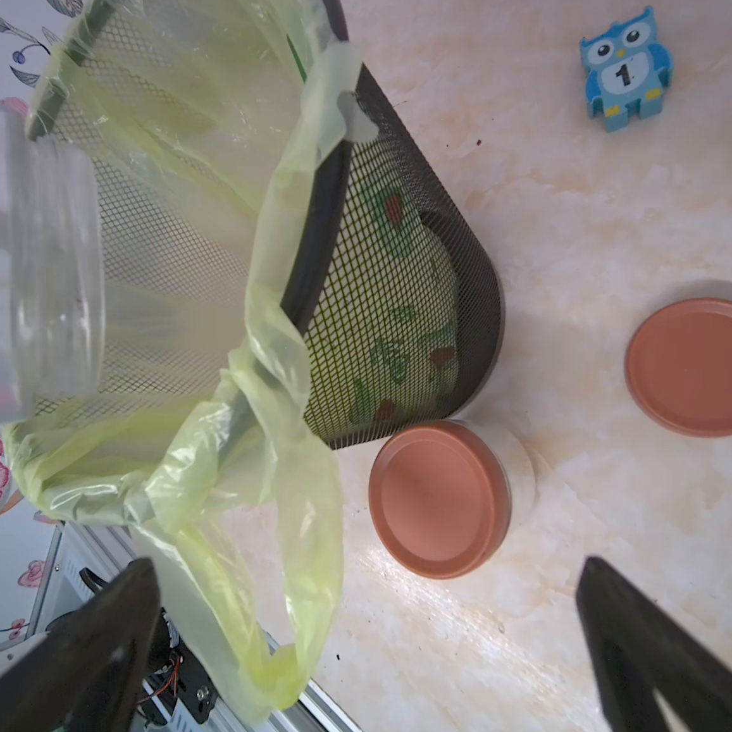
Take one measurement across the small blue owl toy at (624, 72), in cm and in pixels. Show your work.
True size ≈ 6.7 cm
Opposite edges: (609, 30), (641, 117)
Apparent size = sqrt((641 - 609)^2 + (117 - 30)^2) = 93 px
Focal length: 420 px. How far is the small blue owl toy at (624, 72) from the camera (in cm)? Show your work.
Depth = focal length * true size / apparent size = 420 * 6.7 / 93 = 30.3 cm
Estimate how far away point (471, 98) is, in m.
0.388
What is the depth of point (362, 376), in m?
0.186
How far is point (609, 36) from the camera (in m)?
0.314
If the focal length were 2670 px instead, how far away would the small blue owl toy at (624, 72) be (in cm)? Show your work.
Depth = focal length * true size / apparent size = 2670 * 6.7 / 93 = 192.4 cm
